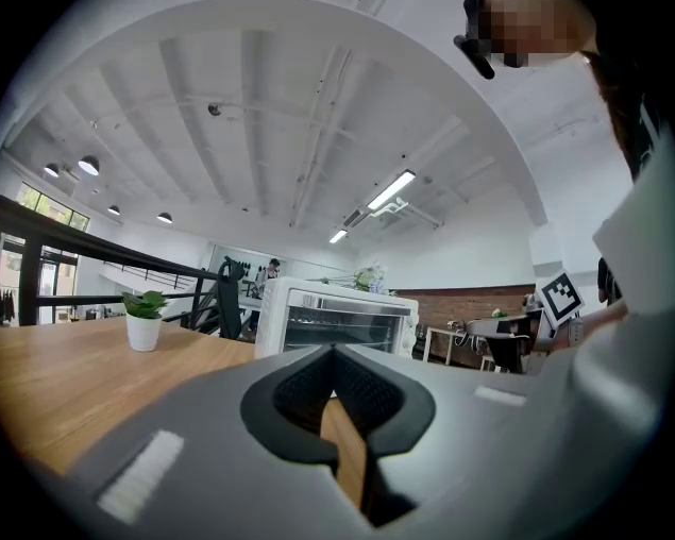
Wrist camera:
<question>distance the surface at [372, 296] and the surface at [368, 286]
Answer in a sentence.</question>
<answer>The actual distance between the surface at [372, 296] and the surface at [368, 286] is close to 0.2 feet.</answer>
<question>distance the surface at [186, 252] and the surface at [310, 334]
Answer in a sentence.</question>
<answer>The actual distance between the surface at [186, 252] and the surface at [310, 334] is close to 21.9 feet.</answer>
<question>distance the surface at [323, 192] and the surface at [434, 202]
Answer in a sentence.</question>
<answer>The actual distance between the surface at [323, 192] and the surface at [434, 202] is close to 8.9 feet.</answer>
